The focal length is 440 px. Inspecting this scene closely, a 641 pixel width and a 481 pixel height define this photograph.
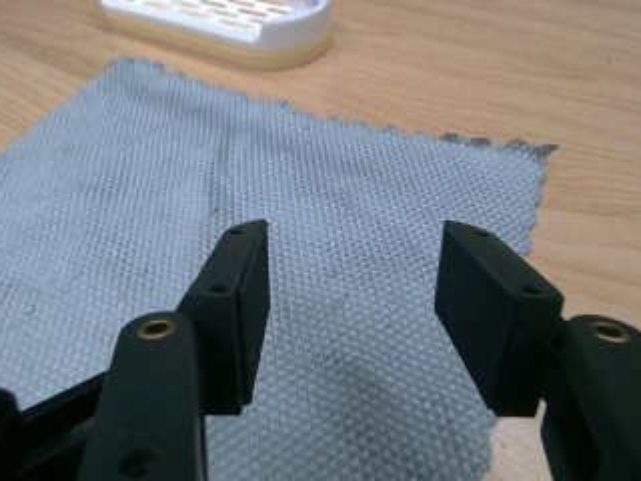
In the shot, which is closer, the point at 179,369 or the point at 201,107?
the point at 179,369

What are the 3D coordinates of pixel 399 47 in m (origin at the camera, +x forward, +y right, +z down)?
(0.258, 0.047, -0.115)

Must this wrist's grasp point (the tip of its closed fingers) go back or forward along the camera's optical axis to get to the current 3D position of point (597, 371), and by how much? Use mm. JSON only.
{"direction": "back", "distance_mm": 52}

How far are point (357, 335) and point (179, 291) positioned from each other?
0.066 m

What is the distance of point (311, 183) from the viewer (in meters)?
0.187

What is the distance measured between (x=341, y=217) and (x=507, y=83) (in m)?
0.130

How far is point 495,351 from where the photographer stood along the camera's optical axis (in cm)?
7.8

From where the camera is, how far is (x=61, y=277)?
0.532 ft

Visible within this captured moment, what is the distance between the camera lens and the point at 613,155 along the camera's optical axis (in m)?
0.192

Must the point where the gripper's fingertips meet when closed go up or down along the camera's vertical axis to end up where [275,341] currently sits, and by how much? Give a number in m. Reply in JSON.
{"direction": "down", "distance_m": 0.027}

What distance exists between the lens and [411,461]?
0.390 ft

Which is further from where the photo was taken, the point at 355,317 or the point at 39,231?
the point at 39,231

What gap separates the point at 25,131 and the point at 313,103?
14.8cm

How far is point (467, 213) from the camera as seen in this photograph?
0.564ft

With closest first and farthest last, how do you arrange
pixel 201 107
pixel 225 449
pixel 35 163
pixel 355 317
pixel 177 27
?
pixel 225 449 < pixel 355 317 < pixel 35 163 < pixel 201 107 < pixel 177 27

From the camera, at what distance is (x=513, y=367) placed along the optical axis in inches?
2.99

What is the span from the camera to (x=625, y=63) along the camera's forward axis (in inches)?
9.42

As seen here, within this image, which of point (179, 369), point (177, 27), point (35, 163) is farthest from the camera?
point (177, 27)

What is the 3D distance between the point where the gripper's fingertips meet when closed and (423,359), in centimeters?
4.6

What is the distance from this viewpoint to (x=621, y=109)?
213mm

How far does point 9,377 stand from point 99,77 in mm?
178

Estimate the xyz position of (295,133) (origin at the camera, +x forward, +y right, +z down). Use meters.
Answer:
(0.209, -0.012, -0.051)

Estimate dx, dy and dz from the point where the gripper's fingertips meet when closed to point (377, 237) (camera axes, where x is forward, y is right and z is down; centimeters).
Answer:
(5.4, 1.4, -0.8)

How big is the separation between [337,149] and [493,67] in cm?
11.1

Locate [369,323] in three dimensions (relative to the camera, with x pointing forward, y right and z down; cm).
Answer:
(14.5, 1.6, 2.8)

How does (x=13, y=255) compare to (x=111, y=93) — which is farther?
(x=111, y=93)

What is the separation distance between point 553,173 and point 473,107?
0.054 meters
